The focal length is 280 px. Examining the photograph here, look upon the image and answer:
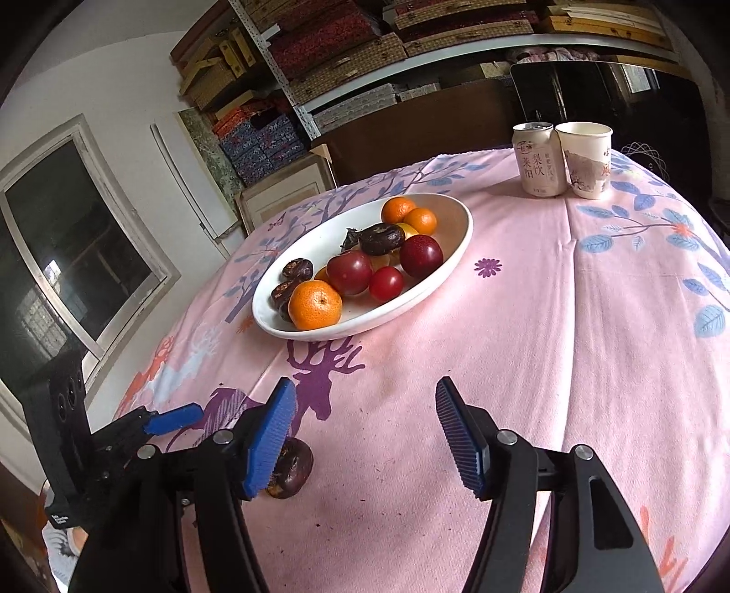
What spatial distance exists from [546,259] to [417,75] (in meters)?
1.209

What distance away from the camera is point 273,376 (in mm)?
254

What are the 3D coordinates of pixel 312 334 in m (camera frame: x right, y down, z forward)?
(-0.041, 0.017, 0.211)

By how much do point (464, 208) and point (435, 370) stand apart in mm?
174

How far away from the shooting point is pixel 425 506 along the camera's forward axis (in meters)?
0.121

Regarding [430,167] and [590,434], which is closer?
[590,434]

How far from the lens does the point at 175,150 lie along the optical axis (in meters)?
1.065

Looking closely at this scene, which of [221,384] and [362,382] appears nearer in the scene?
[362,382]

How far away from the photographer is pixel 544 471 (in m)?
0.063

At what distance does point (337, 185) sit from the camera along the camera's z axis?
3.929 feet

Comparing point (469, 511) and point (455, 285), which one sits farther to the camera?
point (455, 285)

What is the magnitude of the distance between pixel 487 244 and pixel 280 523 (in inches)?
11.73

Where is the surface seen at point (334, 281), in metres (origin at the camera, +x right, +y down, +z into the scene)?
(-0.028, -0.025, 0.239)

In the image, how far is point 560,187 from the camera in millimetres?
260

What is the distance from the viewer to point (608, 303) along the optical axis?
147 millimetres

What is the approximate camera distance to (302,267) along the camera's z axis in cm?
33.6

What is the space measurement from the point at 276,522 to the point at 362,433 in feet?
0.293

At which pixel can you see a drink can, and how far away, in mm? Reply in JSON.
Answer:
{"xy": [539, 159], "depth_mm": 247}
